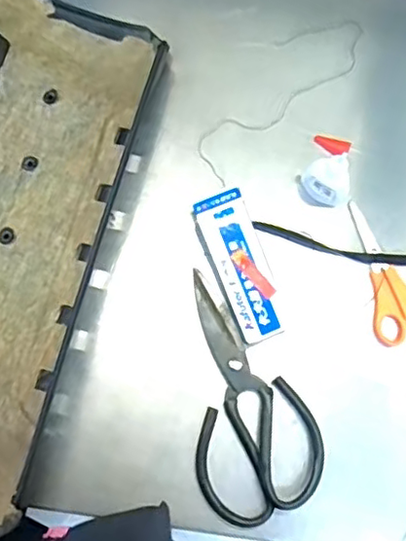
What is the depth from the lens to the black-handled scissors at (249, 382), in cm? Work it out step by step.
Opposite edges: (195, 269), (254, 526)
True size across the line of sight ≈ 21.5 cm
Apparent size = sqrt((254 - 195)^2 + (526 - 269)^2) = 264 px
Focal length ≈ 620 px
Depth = focal length * true size / apparent size = 620 * 21.5 / 264 = 50.5 cm
